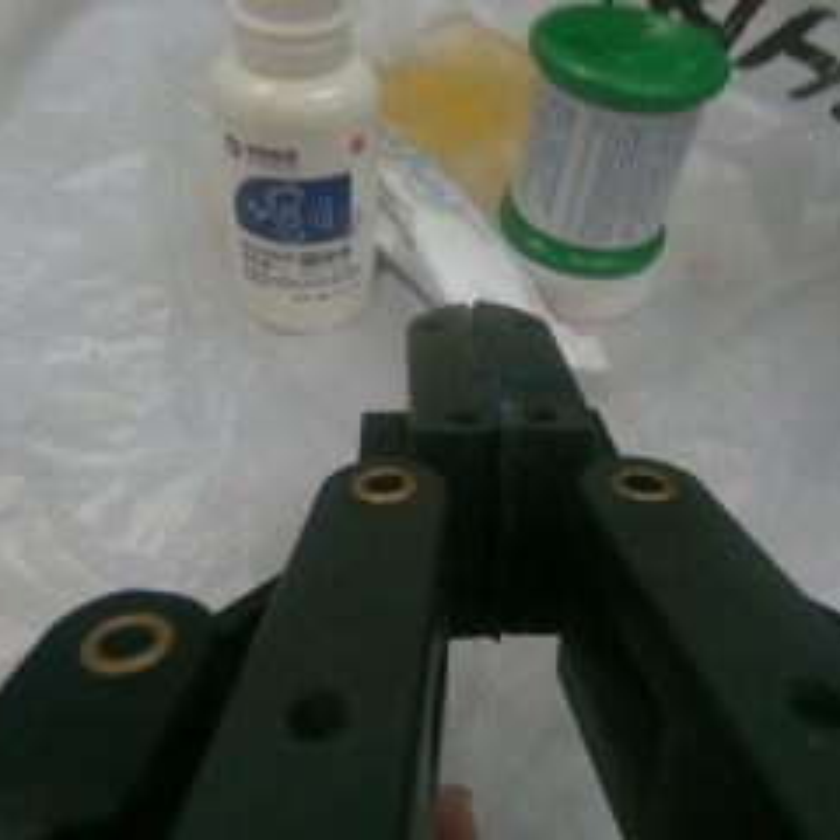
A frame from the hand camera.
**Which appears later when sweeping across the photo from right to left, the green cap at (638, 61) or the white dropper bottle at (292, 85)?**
the white dropper bottle

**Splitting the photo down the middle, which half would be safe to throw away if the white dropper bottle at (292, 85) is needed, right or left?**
right

